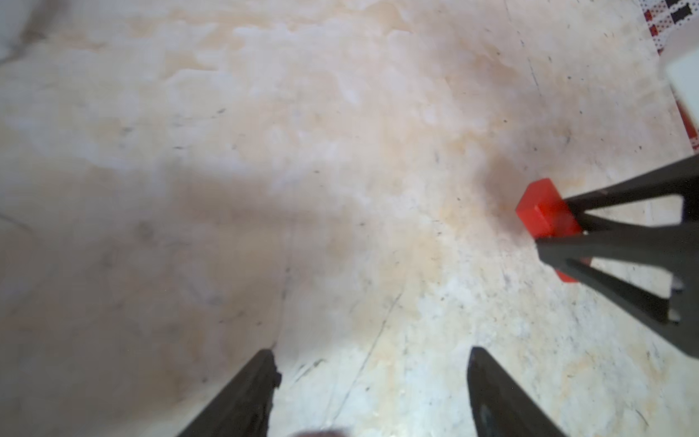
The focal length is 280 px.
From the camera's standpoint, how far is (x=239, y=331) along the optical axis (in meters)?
0.139

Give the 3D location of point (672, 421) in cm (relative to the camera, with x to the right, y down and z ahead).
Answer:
(29.6, 17.4, 24.4)

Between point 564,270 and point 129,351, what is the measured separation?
0.746ft

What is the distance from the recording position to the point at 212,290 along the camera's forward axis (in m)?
0.138

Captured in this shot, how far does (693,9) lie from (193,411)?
2.663 ft

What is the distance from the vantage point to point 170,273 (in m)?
0.134

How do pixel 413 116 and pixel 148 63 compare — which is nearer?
pixel 148 63

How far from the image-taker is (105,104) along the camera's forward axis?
13.6 centimetres

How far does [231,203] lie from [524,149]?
24.1 cm

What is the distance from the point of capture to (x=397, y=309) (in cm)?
16.9

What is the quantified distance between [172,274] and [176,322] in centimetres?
2.0

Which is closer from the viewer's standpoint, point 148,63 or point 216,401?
point 216,401

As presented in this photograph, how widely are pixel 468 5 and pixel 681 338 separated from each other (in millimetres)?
275

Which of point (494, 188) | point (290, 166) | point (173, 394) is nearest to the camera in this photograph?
point (173, 394)

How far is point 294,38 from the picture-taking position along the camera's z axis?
0.581ft

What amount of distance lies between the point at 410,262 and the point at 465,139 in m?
0.107

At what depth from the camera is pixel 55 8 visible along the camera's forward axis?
13.6 cm

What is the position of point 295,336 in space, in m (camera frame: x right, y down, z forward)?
(-0.027, 0.055, 0.147)

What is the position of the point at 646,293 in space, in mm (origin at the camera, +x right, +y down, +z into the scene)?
(160, 38, 141)

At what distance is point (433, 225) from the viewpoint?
189 mm

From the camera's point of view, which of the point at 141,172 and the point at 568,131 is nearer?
the point at 141,172

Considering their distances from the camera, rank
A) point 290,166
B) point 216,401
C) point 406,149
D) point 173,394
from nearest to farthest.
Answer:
point 216,401 < point 173,394 < point 290,166 < point 406,149

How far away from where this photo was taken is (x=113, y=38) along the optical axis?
0.142 meters
